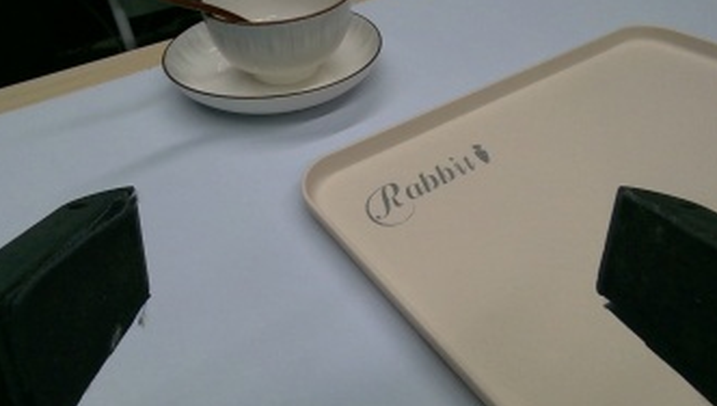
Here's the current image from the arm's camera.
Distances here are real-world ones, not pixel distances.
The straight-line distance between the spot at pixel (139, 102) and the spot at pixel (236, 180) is 145 mm.
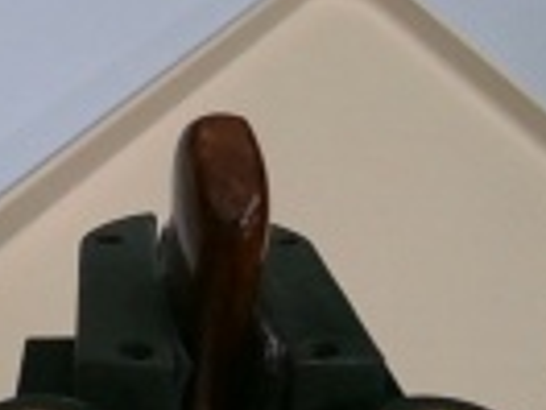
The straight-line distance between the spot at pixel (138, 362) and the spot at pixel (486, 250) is 284 mm.
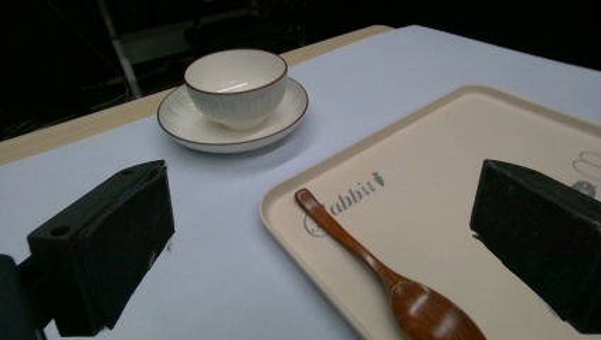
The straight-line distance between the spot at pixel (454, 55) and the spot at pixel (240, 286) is 537 mm.
